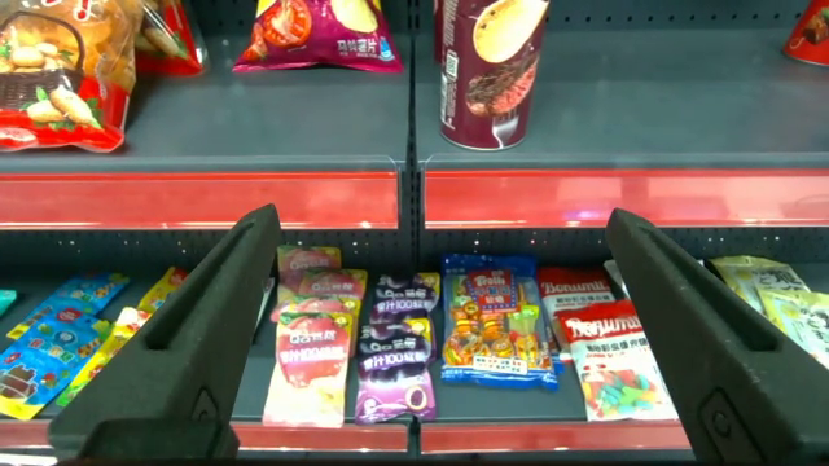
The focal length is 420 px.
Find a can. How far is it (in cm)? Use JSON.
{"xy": [494, 27], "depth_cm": 24.5}
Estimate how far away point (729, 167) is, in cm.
28.0
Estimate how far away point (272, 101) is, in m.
0.364
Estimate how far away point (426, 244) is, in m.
0.734
